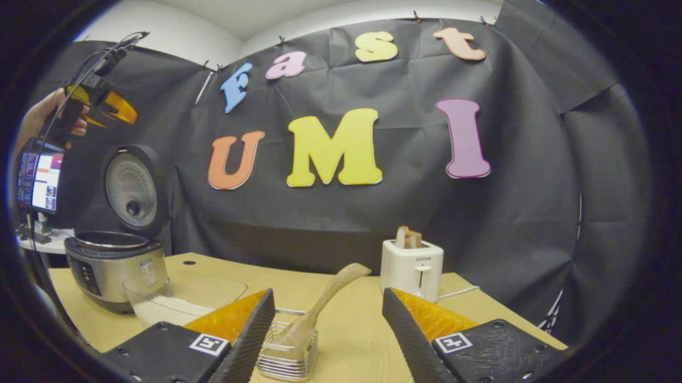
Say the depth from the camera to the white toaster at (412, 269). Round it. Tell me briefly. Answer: Looks like 0.45m.
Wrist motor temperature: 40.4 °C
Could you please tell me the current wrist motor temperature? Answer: The wrist motor temperature is 40.4 °C.
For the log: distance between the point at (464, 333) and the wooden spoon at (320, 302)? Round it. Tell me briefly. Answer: roughly 0.22m
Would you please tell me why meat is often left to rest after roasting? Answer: Resting lets the juices settle back through the meat, so less is lost when it is carved.
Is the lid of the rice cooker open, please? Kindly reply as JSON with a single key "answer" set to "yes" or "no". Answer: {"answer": "yes"}
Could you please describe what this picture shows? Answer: A two-jawed gripper faces a wooden table with a white toaster holding bread, a wooden utensil in a wire basket, a clear container and an open rice cooker, in front of a black backdrop with colourful letters reading "Fast UMI".
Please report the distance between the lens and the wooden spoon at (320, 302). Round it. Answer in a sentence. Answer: It's 0.24m away.
